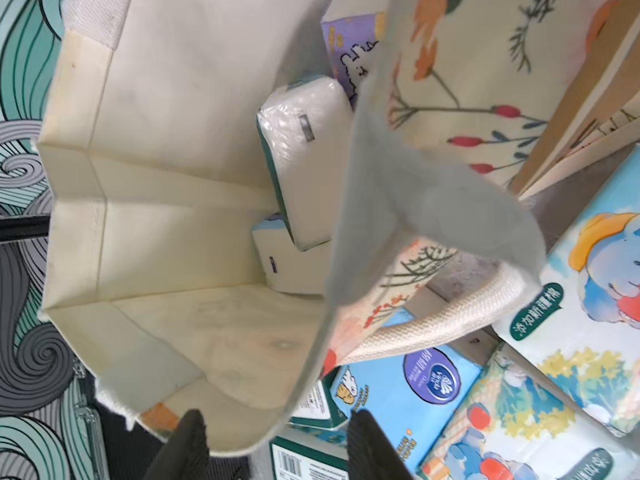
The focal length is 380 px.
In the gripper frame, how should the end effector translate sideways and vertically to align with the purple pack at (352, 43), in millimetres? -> The gripper should go 47 mm to the right and 72 mm up.
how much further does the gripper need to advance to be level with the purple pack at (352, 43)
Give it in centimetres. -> Around 17.5 cm forward.
